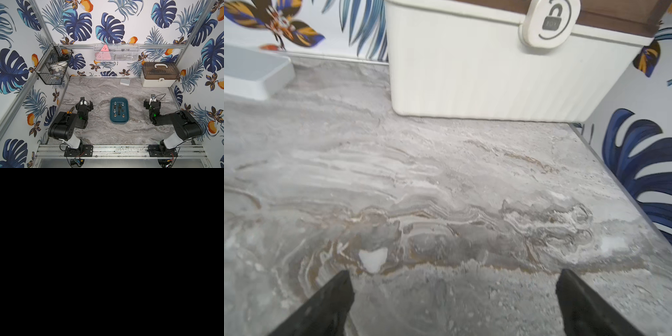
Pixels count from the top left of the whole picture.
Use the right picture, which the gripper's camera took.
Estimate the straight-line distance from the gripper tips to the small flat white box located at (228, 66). 34.5 cm
